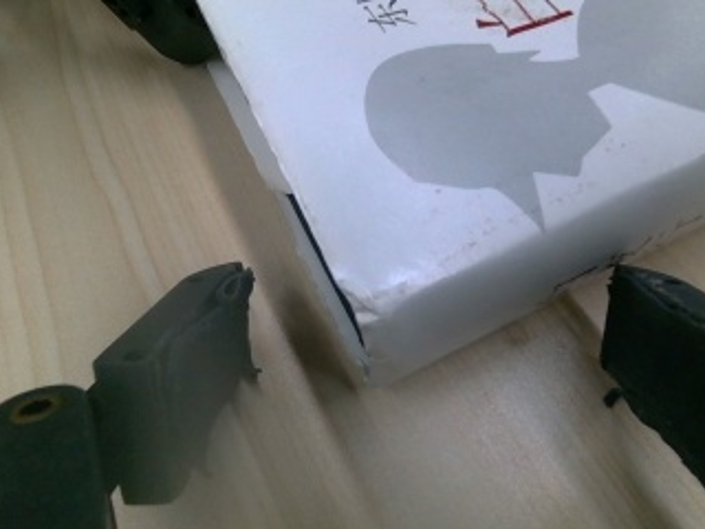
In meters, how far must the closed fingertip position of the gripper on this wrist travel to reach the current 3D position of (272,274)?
0.035

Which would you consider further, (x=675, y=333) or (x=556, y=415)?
(x=556, y=415)

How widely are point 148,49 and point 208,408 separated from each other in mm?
133

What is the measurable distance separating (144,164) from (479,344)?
0.333ft

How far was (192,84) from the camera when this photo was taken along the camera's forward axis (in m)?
0.151

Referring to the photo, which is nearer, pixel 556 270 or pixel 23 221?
pixel 556 270

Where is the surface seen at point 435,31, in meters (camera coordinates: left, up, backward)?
(-0.017, 0.047, -0.095)

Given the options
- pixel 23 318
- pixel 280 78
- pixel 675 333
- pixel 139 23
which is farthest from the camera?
pixel 139 23

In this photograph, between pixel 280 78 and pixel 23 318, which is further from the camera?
pixel 23 318

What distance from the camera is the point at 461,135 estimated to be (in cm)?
8.2

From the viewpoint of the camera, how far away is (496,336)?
0.340 feet

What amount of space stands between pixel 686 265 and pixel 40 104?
0.184 m

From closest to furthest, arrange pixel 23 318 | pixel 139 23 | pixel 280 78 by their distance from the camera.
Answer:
pixel 280 78 < pixel 23 318 < pixel 139 23

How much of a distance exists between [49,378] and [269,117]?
73mm

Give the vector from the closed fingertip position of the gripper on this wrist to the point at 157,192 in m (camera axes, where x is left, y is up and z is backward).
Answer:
(0.067, 0.025, -0.018)

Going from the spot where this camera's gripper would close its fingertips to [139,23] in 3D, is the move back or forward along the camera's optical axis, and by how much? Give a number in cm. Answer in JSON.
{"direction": "forward", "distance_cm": 2.4}

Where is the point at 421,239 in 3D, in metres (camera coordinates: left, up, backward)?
(-0.011, 0.004, -0.074)

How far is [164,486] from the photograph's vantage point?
6.6 centimetres

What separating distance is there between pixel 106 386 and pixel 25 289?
71mm

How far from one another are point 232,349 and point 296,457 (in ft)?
0.090

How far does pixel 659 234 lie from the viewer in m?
0.092

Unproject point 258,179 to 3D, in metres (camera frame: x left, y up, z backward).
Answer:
(0.025, 0.023, -0.130)

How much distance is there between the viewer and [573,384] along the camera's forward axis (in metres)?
0.097

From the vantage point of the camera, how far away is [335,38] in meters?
0.096

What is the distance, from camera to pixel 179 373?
0.068 meters

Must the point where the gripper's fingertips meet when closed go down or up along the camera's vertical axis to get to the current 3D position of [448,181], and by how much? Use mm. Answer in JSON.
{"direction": "up", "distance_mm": 20}

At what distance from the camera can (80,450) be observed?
55mm
